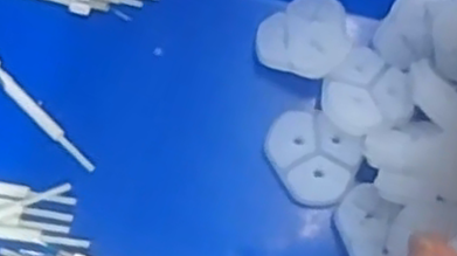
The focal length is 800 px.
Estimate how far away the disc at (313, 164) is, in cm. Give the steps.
Opposite edges: (264, 153), (362, 153)
Actual size ≈ 3.8 cm
Size in pixels = 362 - 264 = 98 px
Depth = focal length · actual size / size in pixels = 800 · 3.8 / 98 = 31.0 cm
